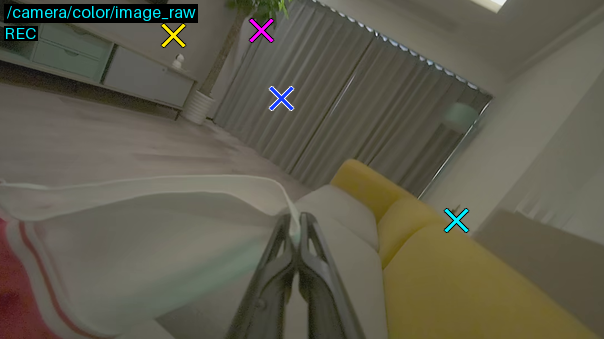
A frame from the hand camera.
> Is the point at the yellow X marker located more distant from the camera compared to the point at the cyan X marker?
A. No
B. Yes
B.
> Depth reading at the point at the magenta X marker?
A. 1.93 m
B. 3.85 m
B.
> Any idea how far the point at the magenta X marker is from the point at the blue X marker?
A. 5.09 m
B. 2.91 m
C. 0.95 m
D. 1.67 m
C.
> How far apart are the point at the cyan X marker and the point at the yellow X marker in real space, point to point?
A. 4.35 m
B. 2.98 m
B.
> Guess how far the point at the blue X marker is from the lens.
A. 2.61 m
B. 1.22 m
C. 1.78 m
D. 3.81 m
D.
